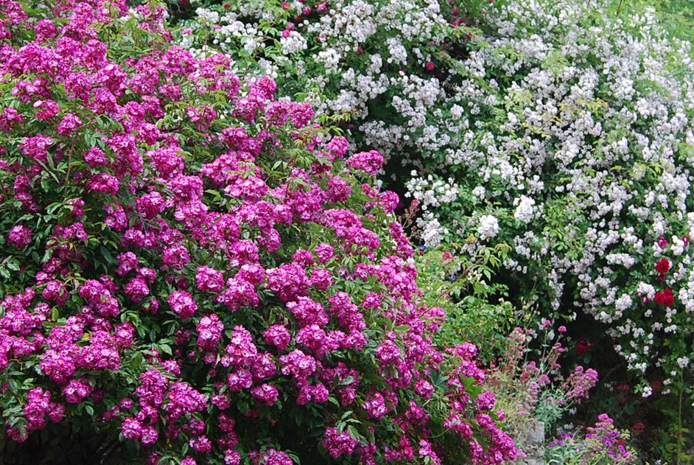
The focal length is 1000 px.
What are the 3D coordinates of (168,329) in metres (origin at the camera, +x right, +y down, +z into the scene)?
(-0.78, 0.42, 4.42)

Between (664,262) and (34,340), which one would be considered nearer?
(34,340)

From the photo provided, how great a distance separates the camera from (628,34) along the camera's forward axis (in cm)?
975

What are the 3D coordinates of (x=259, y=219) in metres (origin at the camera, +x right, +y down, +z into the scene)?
(-0.40, -0.06, 4.64)

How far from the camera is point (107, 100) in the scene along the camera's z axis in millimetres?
4489

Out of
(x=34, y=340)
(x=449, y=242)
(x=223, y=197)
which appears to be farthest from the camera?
(x=449, y=242)

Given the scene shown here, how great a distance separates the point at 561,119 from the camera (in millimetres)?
8994

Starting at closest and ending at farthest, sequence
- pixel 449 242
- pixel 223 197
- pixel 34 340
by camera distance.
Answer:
pixel 34 340 < pixel 223 197 < pixel 449 242

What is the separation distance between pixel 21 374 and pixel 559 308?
605 centimetres

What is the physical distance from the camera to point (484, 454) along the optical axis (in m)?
5.66

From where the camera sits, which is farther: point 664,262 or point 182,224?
point 664,262

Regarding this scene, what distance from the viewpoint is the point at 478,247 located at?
7.81 meters

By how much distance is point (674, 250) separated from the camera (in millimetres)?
8543

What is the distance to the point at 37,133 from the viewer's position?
14.8ft

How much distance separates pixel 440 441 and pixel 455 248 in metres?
2.70

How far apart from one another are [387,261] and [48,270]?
164cm

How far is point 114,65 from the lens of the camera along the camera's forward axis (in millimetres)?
4730

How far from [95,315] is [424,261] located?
9.90 feet

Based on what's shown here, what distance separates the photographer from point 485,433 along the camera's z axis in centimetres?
574

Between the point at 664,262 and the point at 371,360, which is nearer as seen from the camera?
the point at 371,360

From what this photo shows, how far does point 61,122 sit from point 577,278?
5.56 meters

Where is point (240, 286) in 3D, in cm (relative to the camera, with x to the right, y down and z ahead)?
(-45, 22, 423)

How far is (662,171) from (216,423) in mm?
5868
